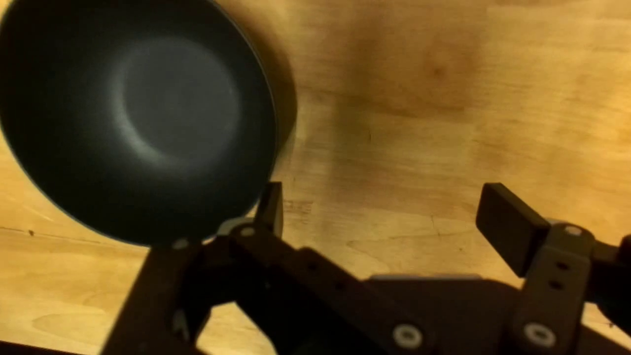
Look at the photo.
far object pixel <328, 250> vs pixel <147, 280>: Pixel <328, 250>
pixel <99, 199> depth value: 0.266 m
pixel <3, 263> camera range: 0.354 m
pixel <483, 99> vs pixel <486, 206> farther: Pixel <483, 99>
